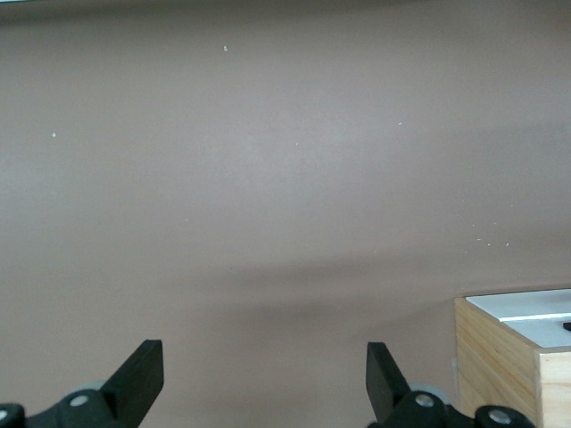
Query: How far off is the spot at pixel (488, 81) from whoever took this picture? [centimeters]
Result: 53.3
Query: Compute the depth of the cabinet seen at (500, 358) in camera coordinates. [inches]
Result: 17.2
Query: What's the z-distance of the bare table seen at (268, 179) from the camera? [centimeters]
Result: 55.8
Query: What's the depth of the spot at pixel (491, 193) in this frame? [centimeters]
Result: 54.6
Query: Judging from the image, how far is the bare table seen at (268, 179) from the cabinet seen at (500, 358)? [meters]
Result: 0.405
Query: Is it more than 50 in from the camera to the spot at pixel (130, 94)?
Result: no
